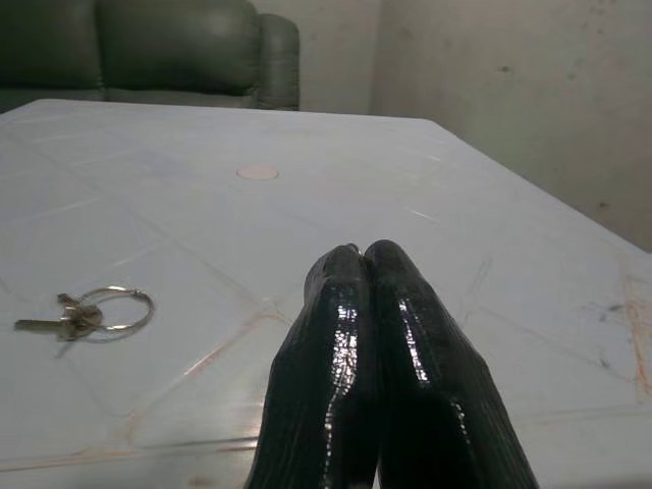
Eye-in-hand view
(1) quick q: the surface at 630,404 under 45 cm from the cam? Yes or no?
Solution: yes
